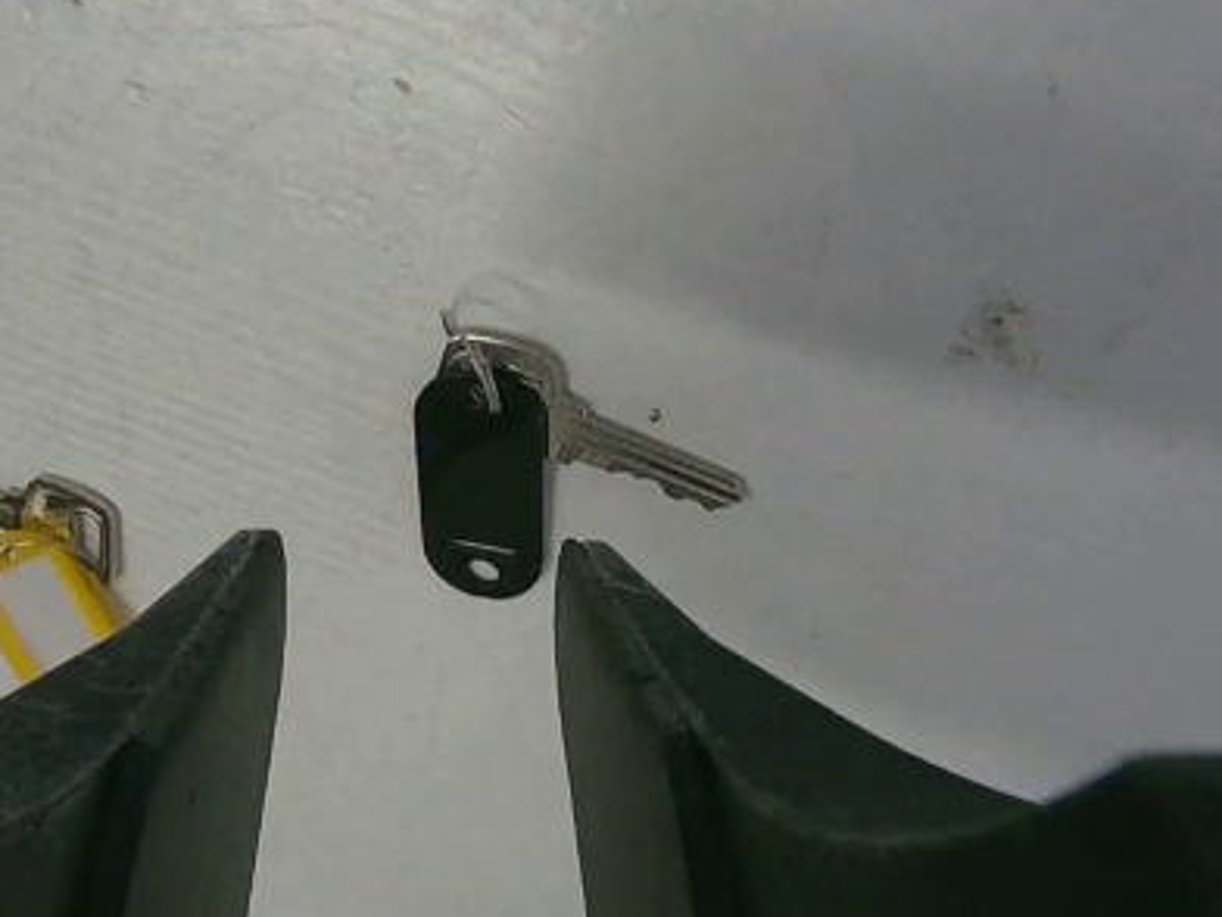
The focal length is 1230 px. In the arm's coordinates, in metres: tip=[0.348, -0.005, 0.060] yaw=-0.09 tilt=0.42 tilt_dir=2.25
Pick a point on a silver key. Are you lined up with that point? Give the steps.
Silver key: at (590, 438)
Spot straight below the gripper: (524, 342)
Gap right in the picture ≈ 0.011 m
Gap up in the picture ≈ -0.016 m
Picture right, in the arm's axes = (cos(yaw), sin(yaw)) = (cos(-0.09), sin(-0.09)) = (0.996, -0.090)
Picture up, in the arm's axes = (-sin(yaw), cos(yaw)) = (0.090, 0.996)
Move = gap right · picture right + gap up · picture up = 0.011 · (0.996, -0.090) + (-0.016) · (0.090, 0.996) = (0.010, -0.017) m
Goal = tip + move = (0.348, -0.005) + (0.010, -0.017) = (0.358, -0.022) m
Distance to move = √(0.010² + (-0.017)²) = 0.01972 m
Lined up (within 0.02 m)? 0.01972 < 0.02, so yes
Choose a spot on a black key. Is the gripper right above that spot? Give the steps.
Black key: at (481, 460)
Spot straight below the gripper: (524, 342)
Gap right in the picture ≈ -0.006 m
Gap up in the picture ≈ -0.023 m
Picture right, in the arm's axes = (cos(yaw), sin(yaw)) = (cos(-0.09), sin(-0.09)) = (0.996, -0.090)
Picture up, in the arm's axes = (-sin(yaw), cos(yaw)) = (0.090, 0.996)
Move = gap right · picture right + gap up · picture up = -0.006 · (0.996, -0.090) + (-0.023) · (0.090, 0.996) = (-0.008, -0.022) m
Goal = tip + move = (0.348, -0.005) + (-0.008, -0.022) = (0.340, -0.027) m
Distance to move = √((-0.008)² + (-0.022)²) = 0.023 m
Lined up (within 0.02 m)? 0.023 ≥ 0.02, so no
